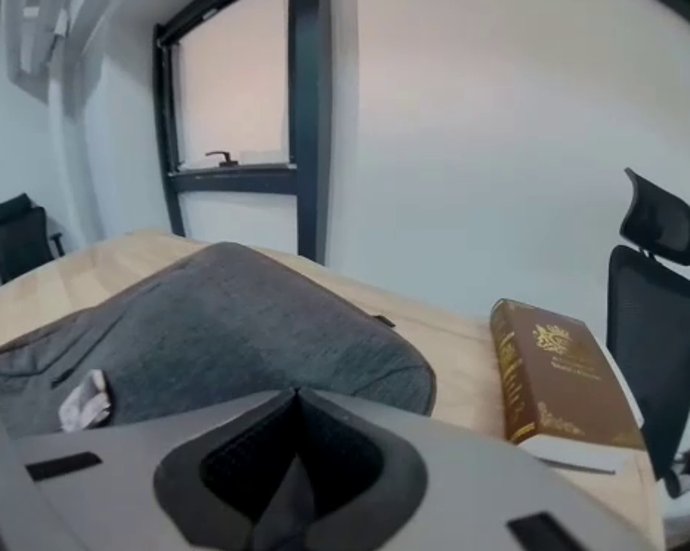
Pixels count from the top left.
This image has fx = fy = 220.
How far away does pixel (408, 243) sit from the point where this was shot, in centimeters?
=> About 69.4 centimeters
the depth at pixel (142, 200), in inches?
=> About 32.7 inches
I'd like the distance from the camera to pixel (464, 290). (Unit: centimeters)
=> About 68.2 centimeters
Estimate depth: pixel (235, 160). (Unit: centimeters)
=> About 79.5 centimeters
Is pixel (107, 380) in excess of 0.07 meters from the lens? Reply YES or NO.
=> YES
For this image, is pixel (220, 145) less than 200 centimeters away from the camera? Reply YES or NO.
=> YES
